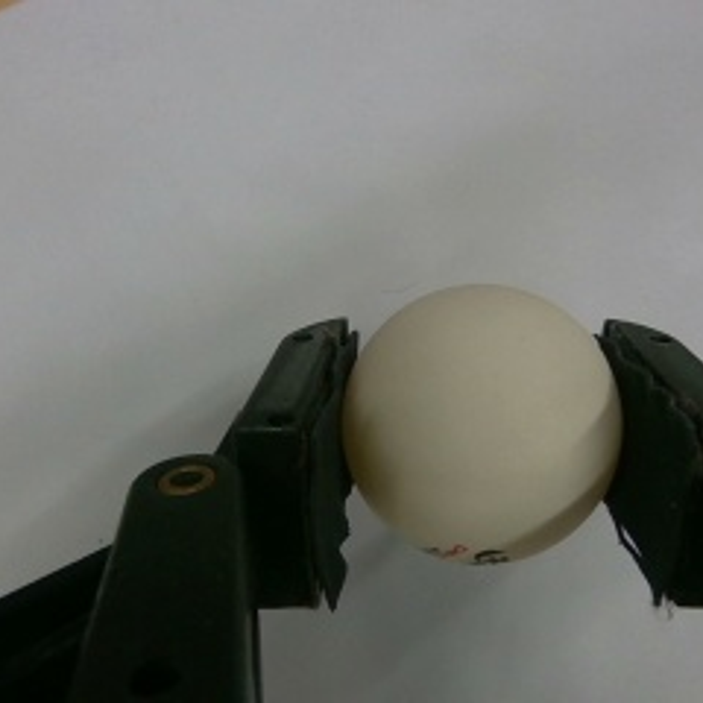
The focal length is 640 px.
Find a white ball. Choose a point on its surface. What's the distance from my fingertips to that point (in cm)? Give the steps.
Where the fingertips would meet: at (470, 394), depth ~ 11.4 cm
White ball: at (481, 411), depth ~ 7.0 cm
Ahead = object depth - fingertip depth = 7.0 - 11.4 = -4.4 cm
Right of the fingertips ~ -0.2 cm
Down from the fingertips ~ -0.1 cm
Total distance = sqrt(ahead**2 + right**2 + down**2) = sqrt((-4.4)**2 + (-0.2)**2 + (-0.1)**2) = 4.4 cm
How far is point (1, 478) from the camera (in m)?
0.142
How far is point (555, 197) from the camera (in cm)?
17.4
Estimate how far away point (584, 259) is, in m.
0.168
